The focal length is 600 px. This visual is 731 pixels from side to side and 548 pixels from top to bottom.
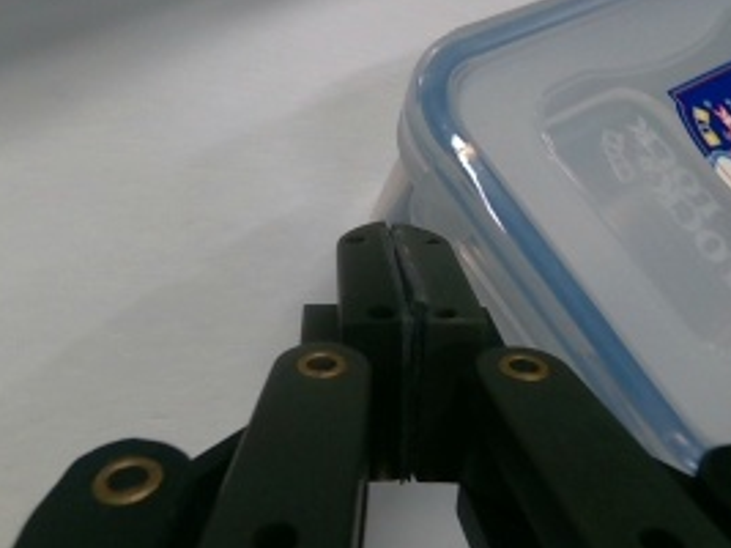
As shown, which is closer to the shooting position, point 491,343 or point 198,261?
point 491,343

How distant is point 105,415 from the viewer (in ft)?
0.36

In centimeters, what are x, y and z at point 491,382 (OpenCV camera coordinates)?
(1.6, 1.4, 7.5)

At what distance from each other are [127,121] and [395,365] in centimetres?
9.5

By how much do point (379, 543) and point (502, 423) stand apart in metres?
0.06

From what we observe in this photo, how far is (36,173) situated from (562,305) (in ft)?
0.39

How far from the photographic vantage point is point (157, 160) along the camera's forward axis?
13.7 cm

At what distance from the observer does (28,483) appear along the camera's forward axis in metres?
0.10

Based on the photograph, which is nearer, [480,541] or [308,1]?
[480,541]

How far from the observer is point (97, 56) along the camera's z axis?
0.14 meters

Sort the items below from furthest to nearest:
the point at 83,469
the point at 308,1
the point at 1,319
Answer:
the point at 308,1 > the point at 1,319 > the point at 83,469

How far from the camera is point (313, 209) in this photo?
0.14 metres

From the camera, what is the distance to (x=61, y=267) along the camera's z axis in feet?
0.39

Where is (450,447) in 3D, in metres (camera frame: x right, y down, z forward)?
(0.012, 0.025, 0.084)

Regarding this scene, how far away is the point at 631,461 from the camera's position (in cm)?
6.1

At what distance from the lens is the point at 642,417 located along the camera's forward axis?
12.6 cm

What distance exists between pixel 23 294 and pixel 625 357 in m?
0.13
